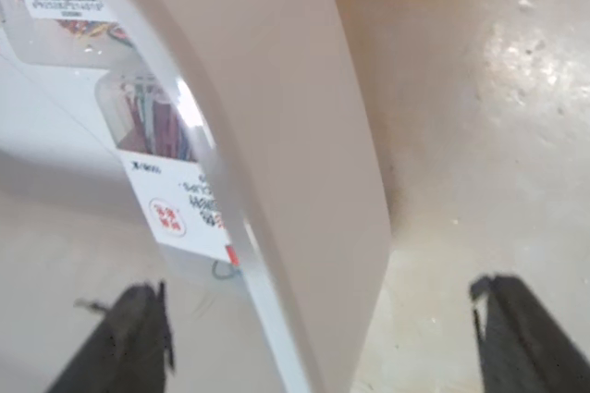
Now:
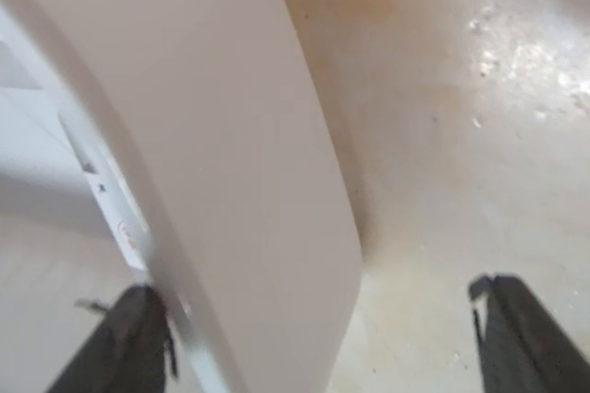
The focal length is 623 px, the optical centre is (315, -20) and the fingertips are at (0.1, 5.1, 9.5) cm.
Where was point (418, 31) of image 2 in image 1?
[466, 10]
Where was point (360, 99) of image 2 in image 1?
[401, 76]
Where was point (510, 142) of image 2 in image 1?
[552, 117]
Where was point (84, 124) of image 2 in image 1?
[183, 90]
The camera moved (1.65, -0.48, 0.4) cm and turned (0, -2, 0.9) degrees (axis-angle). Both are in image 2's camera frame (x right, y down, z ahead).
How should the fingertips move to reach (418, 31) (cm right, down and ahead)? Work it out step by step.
Match in image 1: (466, 10)
Lens distortion: small
With the camera's turn undone = (466, 10) rotated by (0, 2, -0.9) degrees = (490, 8)
Shift in x = 490 - 418 = 72 px
Pixels from centre = 490 - 315 = 175 px
Depth = (focal length × move right - pixels from centre × move ahead) / shift = (623 × 1.65 - 175 × 0.4) / 72 = (1027.95 - 70) / 72 = 957.95 / 72 = 13.3 cm
Right of the camera = (x - centre x) × depth / focal length = (418 - 315) × 13.3 / 623 = 2.2 cm
Down from the camera = (y - centre y) × depth / focal length = (31 - (-20)) × 13.3 / 623 = 1.1 cm
From the fingertips = (right, down, depth) - fingertips = (2.2, 1.1, 13.3) - (0.1, 5.1, 9.5) = (2.1, -4.0, 3.8) cm
If I closed now, would that point be between the fingertips? no
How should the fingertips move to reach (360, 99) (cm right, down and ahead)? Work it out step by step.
Match in image 1: (401, 76)
Lens distortion: small
With the camera's turn undone = (401, 76) rotated by (0, 2, -0.9) degrees = (425, 75)
Shift in x = 425 - 360 = 65 px
Pixels from centre = 425 - 315 = 110 px
Depth = (focal length × move right - pixels from centre × move ahead) / shift = (623 × 1.65 - 110 × 0.4) / 65 = (1027.95 - 44) / 65 = 983.95 / 65 = 15.1 cm
Right of the camera ≈ 1.1 cm
Down from the camera ≈ 2.7 cm
From the fingertips = (right, down, depth) - fingertips = (1.1, 2.7, 15.1) - (0.1, 5.1, 9.5) = (1.0, -2.4, 5.6) cm
If I closed now, would that point be between the fingertips? no
